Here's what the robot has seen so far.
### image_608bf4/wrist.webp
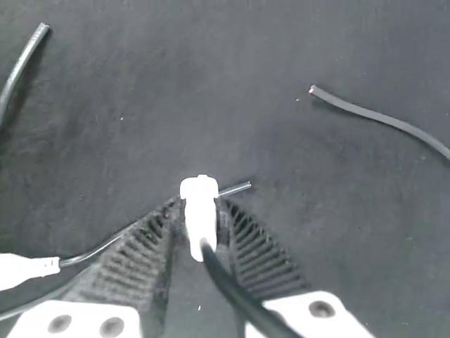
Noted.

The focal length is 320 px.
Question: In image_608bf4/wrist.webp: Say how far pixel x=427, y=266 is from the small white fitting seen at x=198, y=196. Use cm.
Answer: 19.0 centimetres.

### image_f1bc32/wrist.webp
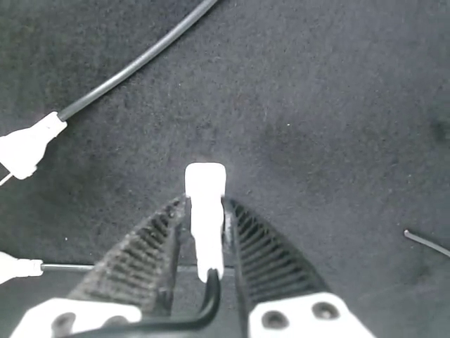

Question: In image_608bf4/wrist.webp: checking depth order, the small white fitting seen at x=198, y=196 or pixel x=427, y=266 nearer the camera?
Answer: The small white fitting seen at x=198, y=196.

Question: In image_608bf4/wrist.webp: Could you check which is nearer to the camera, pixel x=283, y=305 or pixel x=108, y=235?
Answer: Pixel x=283, y=305.

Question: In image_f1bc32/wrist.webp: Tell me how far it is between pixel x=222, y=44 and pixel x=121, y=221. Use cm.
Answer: 11.5 centimetres.

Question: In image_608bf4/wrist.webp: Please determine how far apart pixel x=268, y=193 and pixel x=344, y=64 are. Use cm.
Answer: 9.4 centimetres.

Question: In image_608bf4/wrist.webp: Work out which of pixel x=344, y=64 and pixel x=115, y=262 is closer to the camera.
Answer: Pixel x=115, y=262.

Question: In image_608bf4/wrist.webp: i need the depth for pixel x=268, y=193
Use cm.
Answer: 20.6 centimetres.

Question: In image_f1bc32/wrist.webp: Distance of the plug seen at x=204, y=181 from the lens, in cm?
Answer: 13.1 centimetres.

